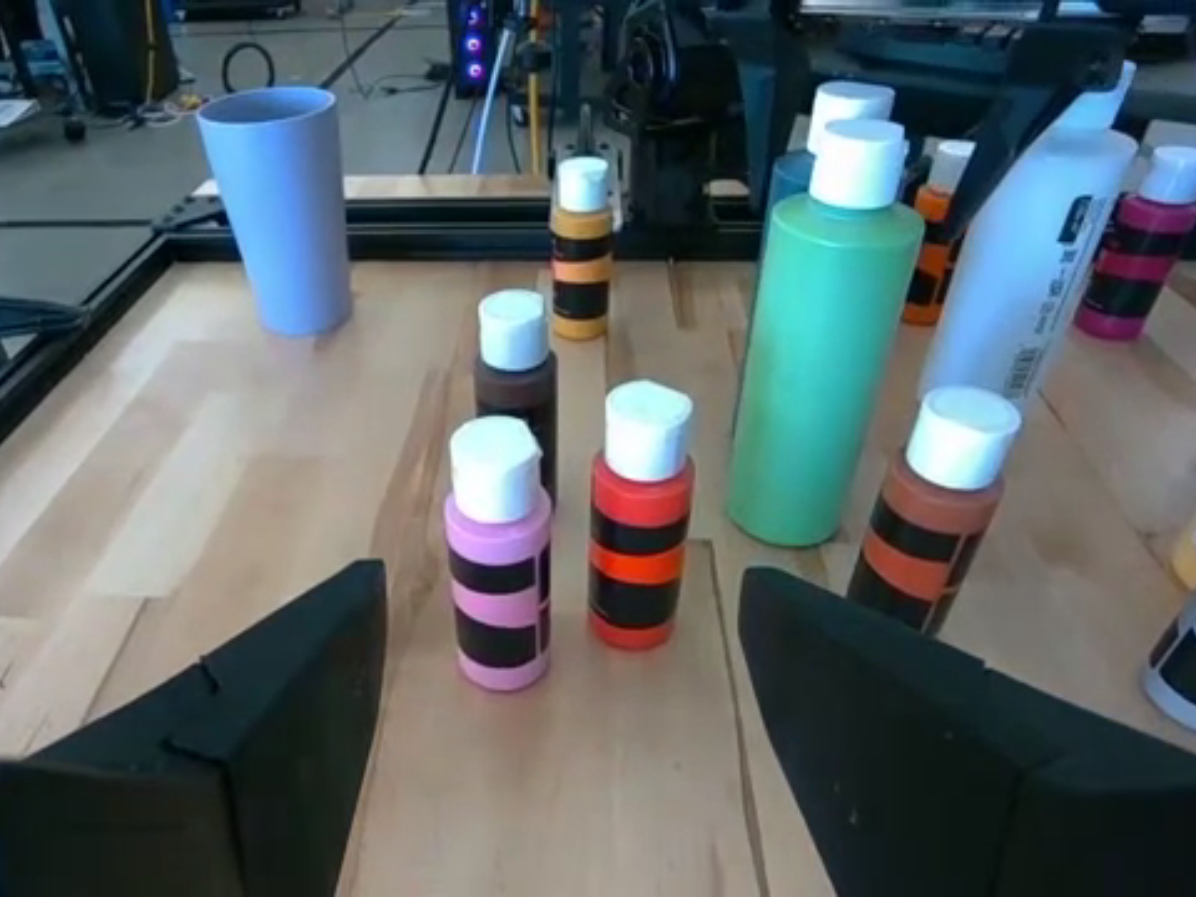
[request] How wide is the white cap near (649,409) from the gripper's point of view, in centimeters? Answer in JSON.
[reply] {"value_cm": 2.5}
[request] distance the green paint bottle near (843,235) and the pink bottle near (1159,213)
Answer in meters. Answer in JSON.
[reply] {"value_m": 0.287}
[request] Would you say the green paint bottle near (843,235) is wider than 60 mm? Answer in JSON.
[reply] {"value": false}
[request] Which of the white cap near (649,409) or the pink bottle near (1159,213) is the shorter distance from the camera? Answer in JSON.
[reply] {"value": "white cap"}
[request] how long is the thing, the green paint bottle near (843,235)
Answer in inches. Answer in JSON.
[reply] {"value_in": 6.4}
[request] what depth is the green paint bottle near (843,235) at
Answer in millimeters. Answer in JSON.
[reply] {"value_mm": 258}
